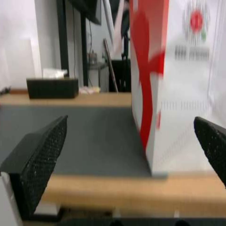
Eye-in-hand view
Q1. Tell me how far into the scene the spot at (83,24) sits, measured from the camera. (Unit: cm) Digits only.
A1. 144

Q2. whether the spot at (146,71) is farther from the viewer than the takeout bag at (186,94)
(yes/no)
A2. yes

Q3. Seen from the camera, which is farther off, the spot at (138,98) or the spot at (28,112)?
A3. spot at (28,112)

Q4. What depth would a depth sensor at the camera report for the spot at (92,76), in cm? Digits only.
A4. 195

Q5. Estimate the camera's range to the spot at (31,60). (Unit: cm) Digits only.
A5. 87

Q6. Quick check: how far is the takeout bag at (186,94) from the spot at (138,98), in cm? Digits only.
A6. 11

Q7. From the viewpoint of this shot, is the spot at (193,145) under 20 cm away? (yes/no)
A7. no

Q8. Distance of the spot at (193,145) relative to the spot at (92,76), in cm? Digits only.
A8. 178

